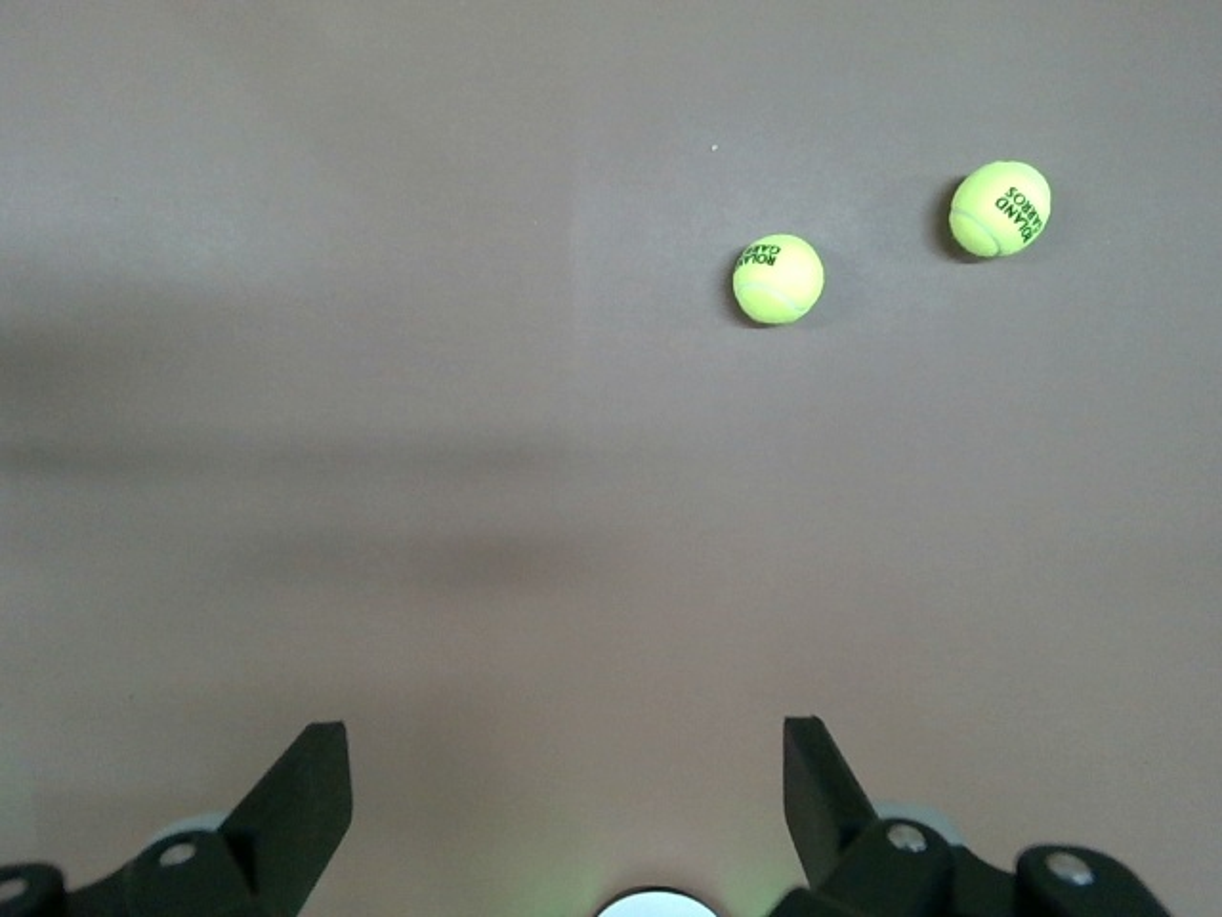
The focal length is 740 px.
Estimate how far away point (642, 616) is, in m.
0.65
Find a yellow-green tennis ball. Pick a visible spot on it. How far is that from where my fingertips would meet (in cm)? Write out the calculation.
Where the fingertips would meet: pixel (566, 730), depth ≈ 16.4 cm
Yellow-green tennis ball: pixel (1003, 201), depth ≈ 52.8 cm
Forward = object depth − fingertip depth = 52.8 − 16.4 = 36.4 cm
Right of the fingertips ≈ 29.0 cm
Down from the fingertips ≈ -24.7 cm
Total distance = √(forward² + right² + down²) = √(36.4² + 29.0² + (-24.7)²) = 52.7 cm
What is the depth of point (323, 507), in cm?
64.7
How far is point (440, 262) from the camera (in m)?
0.61
